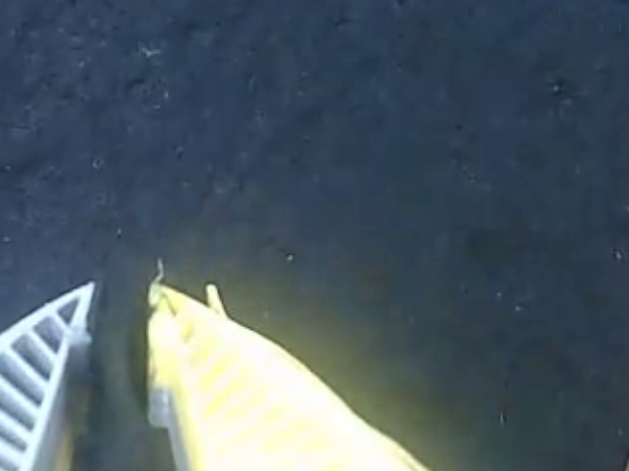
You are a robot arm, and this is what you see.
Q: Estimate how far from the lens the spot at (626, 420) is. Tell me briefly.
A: 19.4 cm.
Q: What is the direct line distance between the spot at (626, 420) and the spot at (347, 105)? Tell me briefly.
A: approx 8.6 cm
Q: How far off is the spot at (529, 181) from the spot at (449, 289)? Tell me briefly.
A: My estimate is 3.4 cm.
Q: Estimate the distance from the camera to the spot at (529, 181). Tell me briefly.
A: That's 20.7 cm.
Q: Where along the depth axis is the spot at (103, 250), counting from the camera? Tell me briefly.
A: The camera is 17.3 cm from the spot at (103, 250).
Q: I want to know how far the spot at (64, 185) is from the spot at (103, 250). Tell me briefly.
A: Straight line: 1.6 cm.
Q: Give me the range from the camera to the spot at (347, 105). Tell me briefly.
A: I'd say 20.0 cm.
